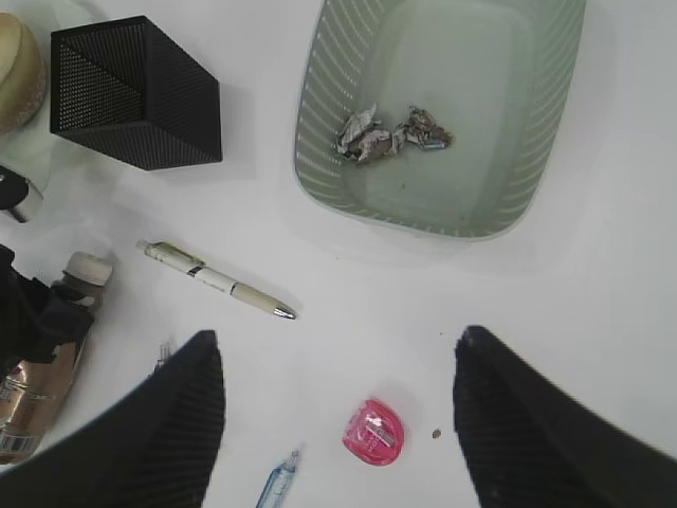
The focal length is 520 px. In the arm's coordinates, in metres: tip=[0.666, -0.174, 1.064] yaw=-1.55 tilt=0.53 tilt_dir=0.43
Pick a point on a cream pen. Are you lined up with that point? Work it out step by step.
Cream pen: at (161, 251)
Spot straight below the gripper: (412, 284)
Gap right in the image ≈ -0.204 m
Gap up in the image ≈ 0.027 m
Image right, in the arm's axes = (cos(yaw), sin(yaw)) = (cos(-1.55), sin(-1.55)) = (0.021, -1.000)
Image up, in the arm's axes = (-sin(yaw), cos(yaw)) = (1.000, 0.021)
Move = gap right × image right + gap up × image up = -0.204 × (0.021, -1.000) + 0.027 × (1.000, 0.021) = (0.023, 0.205) m
Goal = tip + move = (0.666, -0.174) + (0.023, 0.205) = (0.689, 0.031) m
Length of the move = √(0.023² + 0.205²) = 0.206 m
Lined up (within 0.02 m)? 0.206 ≥ 0.02, so no
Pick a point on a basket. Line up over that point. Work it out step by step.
Basket: at (488, 64)
Spot straight below the gripper: (412, 284)
Gap right in the image ≈ 0.058 m
Gap up in the image ≈ 0.166 m
Image right, in the arm's axes = (cos(yaw), sin(yaw)) = (cos(-1.55), sin(-1.55)) = (0.021, -1.000)
Image up, in the arm's axes = (-sin(yaw), cos(yaw)) = (1.000, 0.021)
Move = gap right × image right + gap up × image up = 0.058 × (0.021, -1.000) + 0.166 × (1.000, 0.021) = (0.167, -0.055) m
Goal = tip + move = (0.666, -0.174) + (0.167, -0.055) = (0.833, -0.229) m
Length of the move = √(0.167² + (-0.055)²) = 0.176 m
Lined up before the move (within 0.02 m)? 0.176 ≥ 0.02, so no
